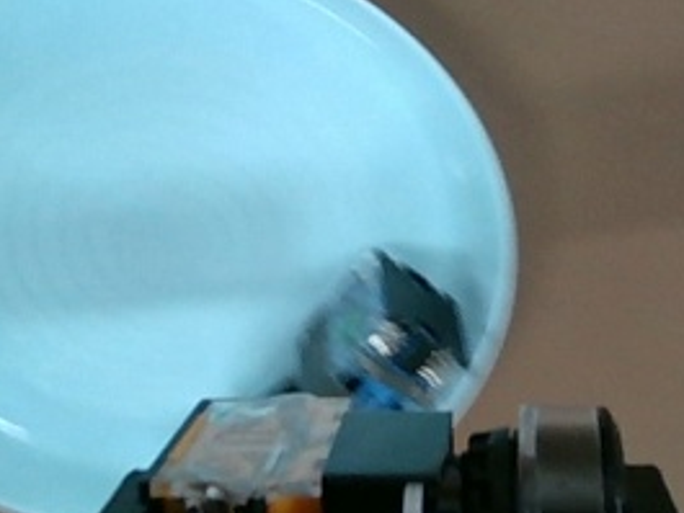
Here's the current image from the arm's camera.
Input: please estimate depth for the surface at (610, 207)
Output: Around 28.4 centimeters
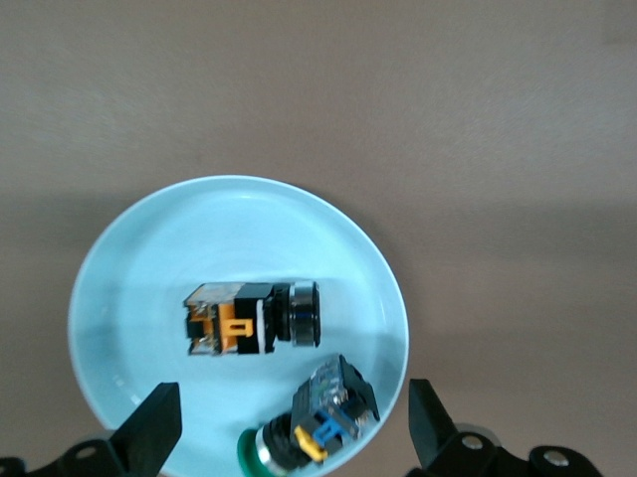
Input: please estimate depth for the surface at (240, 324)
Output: Around 18.8 centimeters
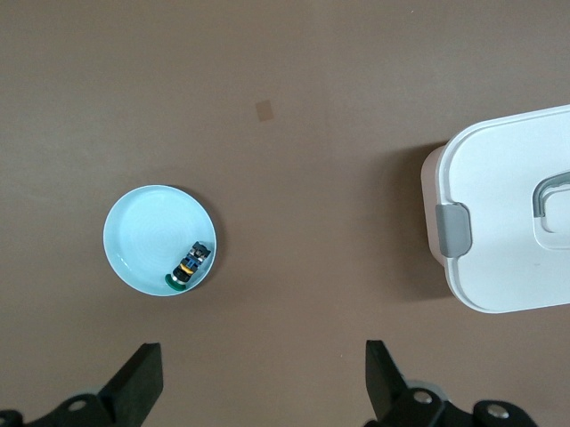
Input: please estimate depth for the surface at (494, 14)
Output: Around 51.0 centimeters
